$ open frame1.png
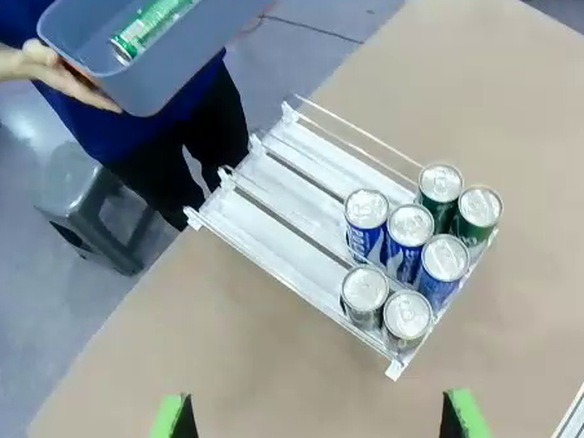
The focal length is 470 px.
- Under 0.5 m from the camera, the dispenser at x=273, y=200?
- no
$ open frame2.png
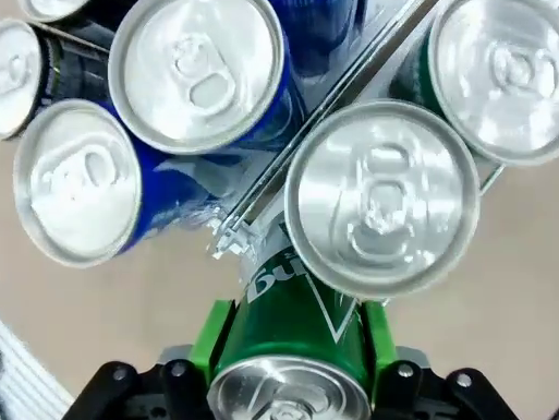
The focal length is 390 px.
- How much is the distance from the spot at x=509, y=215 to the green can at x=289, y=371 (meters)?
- 0.202 m
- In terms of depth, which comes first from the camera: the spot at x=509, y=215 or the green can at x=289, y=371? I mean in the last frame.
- the green can at x=289, y=371
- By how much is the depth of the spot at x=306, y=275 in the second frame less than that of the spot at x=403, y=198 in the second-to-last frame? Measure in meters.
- 0.527 m
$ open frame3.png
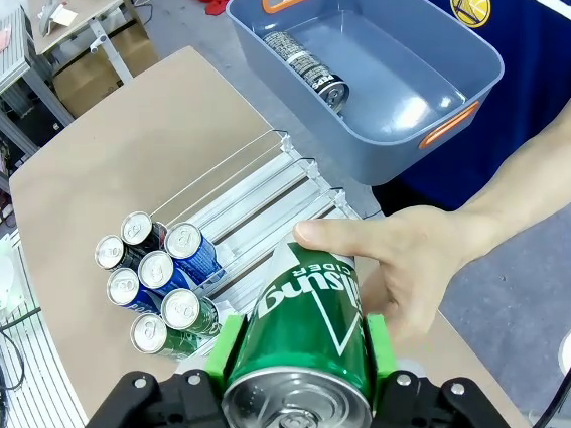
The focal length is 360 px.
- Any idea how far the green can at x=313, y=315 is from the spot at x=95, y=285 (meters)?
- 0.615 m
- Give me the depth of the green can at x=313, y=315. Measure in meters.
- 0.118 m
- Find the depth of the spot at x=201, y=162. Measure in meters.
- 0.684 m
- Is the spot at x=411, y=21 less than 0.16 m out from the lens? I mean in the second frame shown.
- no
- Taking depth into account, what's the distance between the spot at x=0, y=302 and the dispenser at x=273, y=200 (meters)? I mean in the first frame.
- 1.652 m
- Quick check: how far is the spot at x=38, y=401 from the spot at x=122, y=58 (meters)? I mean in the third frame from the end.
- 1.540 m
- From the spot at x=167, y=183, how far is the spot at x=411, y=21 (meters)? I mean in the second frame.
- 0.184 m
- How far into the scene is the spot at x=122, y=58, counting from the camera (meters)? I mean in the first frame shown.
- 0.510 m
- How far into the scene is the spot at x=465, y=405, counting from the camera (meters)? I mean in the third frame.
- 0.083 m
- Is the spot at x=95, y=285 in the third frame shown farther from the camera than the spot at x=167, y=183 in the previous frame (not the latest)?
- yes
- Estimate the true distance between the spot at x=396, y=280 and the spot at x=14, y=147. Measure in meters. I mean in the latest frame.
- 2.298 m
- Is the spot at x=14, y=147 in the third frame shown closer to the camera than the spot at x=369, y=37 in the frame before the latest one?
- no
